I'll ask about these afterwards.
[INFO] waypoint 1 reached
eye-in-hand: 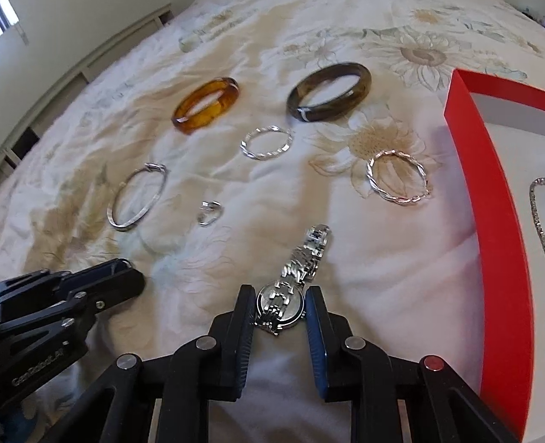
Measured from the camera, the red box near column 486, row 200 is 9 centimeters away.
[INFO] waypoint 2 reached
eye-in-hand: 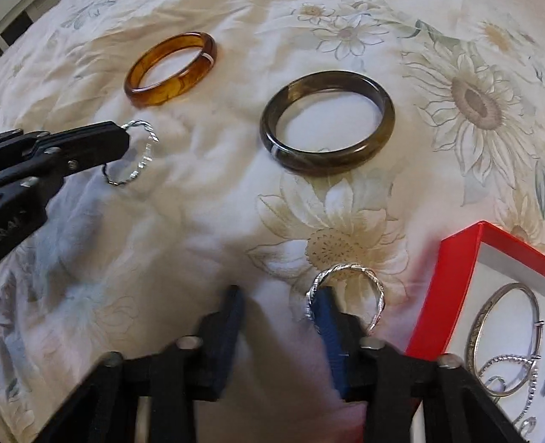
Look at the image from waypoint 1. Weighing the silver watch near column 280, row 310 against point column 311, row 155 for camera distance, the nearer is the silver watch near column 280, row 310.
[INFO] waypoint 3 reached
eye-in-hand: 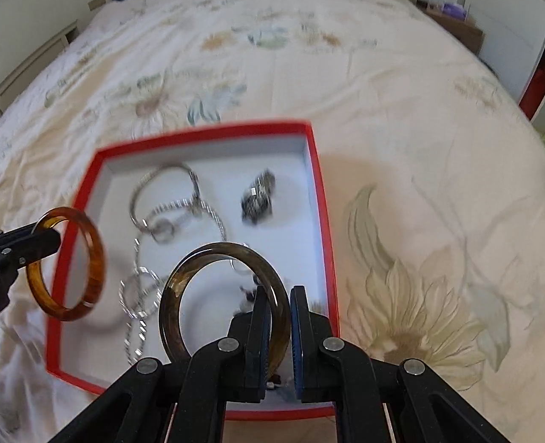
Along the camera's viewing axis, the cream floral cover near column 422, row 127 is 22 centimeters out.
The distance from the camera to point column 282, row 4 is 52 centimeters.
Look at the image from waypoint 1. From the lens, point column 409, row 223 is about 12 centimeters away.
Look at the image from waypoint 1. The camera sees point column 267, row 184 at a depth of 16 centimeters.
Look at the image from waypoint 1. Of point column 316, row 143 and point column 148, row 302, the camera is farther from point column 316, row 143.
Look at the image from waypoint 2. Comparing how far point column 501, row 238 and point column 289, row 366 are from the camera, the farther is point column 289, row 366.
